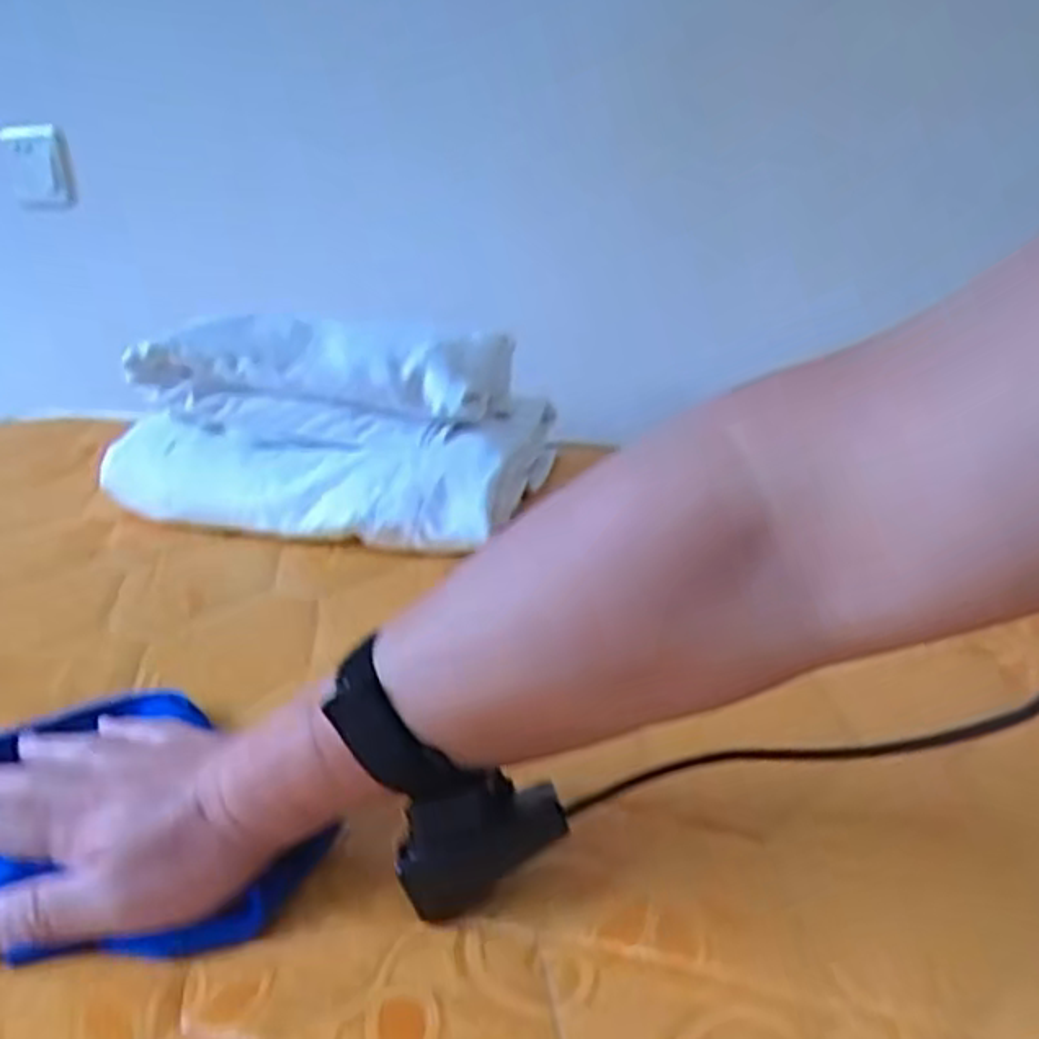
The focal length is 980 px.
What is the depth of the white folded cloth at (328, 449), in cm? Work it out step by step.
Edges: (109, 448), (544, 483)
True span ~ 35.8 cm
Span in pixels = sqrt((544 - 109)**2 + (483 - 448)**2) = 436 px
Distance = focal length * true span / span in pixels = 980 * 35.8 / 436 = 80.5 cm
